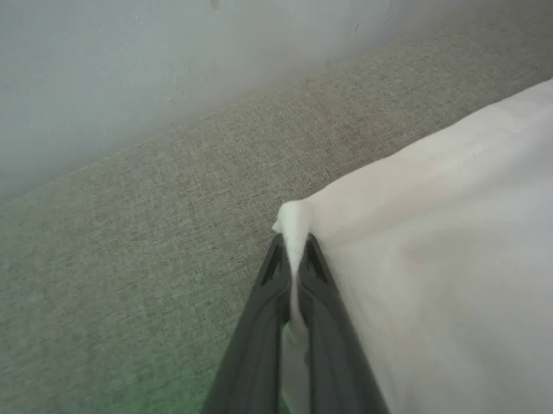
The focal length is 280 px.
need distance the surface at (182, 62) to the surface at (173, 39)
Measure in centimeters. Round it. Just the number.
2

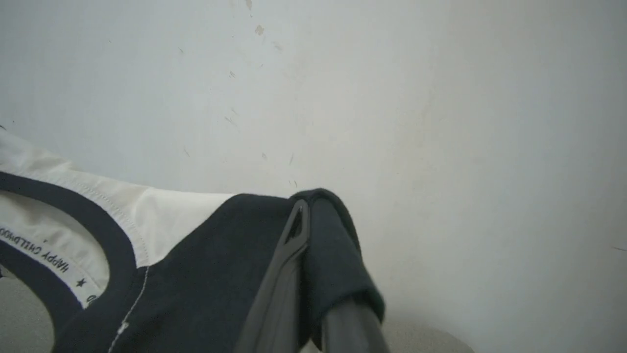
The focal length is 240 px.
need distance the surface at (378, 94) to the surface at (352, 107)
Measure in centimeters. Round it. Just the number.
5

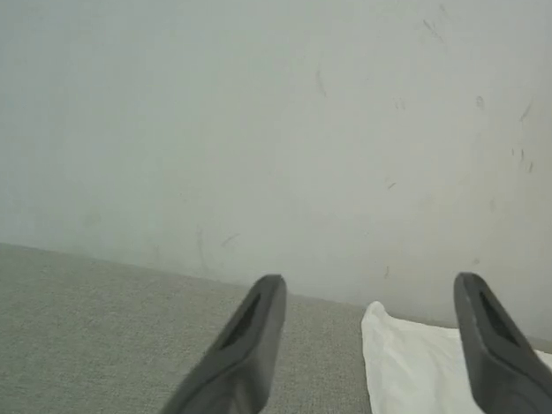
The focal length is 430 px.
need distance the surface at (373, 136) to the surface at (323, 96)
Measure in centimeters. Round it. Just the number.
8

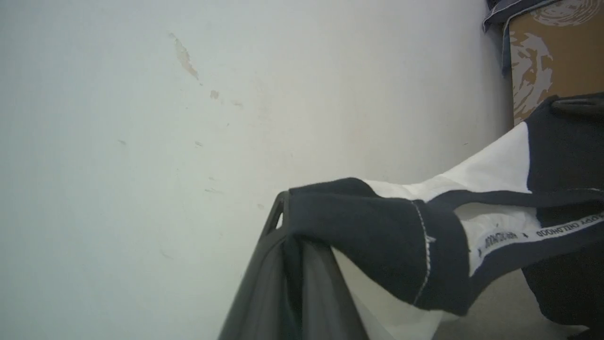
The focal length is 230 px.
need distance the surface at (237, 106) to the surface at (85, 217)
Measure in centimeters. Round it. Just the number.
33

